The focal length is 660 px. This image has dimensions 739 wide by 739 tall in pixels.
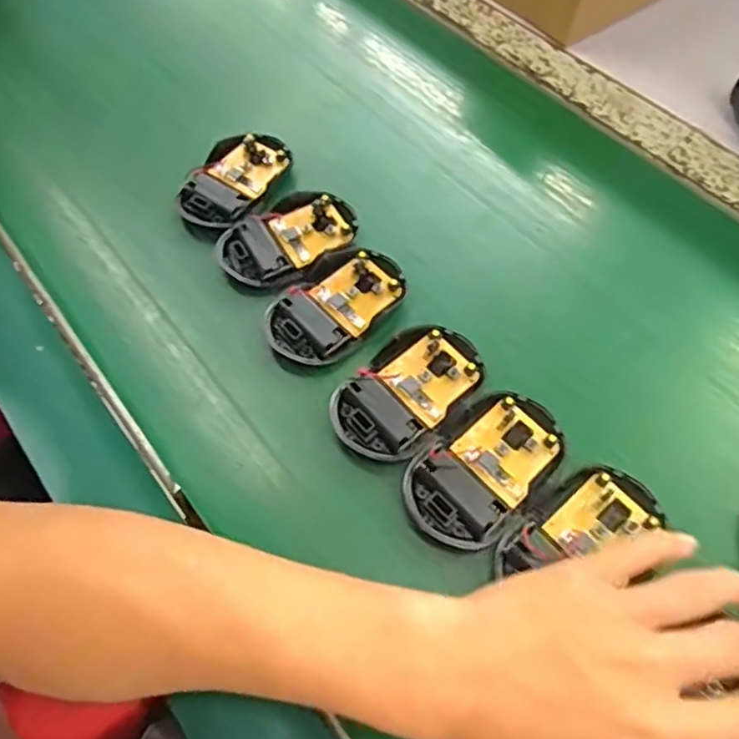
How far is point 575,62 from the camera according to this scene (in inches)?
21.17

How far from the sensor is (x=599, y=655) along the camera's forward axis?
26.7 centimetres

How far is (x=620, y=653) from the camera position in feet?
0.876

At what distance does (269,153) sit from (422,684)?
361 mm

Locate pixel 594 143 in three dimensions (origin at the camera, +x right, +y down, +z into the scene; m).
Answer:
(0.212, -0.216, 0.618)

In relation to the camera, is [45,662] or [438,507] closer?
[45,662]

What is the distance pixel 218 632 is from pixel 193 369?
6.78 inches

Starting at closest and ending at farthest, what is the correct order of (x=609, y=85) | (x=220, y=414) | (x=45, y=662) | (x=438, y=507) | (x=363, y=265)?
(x=45, y=662) → (x=438, y=507) → (x=220, y=414) → (x=363, y=265) → (x=609, y=85)

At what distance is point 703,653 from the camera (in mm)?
282

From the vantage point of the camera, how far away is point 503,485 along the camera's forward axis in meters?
0.363

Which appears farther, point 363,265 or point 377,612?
point 363,265

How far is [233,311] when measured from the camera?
0.419 meters

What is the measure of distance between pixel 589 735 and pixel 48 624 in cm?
21.2

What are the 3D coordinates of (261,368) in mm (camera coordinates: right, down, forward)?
(-67, -2, 401)

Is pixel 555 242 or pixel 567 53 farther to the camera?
pixel 567 53

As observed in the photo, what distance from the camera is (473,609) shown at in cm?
28.8

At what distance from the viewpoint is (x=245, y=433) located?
38.4 cm

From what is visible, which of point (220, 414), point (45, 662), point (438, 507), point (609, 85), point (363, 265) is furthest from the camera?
point (609, 85)

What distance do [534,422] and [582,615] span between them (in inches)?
4.69

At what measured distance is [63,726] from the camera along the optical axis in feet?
1.810

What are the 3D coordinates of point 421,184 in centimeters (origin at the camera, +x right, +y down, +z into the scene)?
(3.8, -13.9, 47.9)

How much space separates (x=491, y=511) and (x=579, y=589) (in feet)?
0.228

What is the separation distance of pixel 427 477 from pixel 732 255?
0.405m
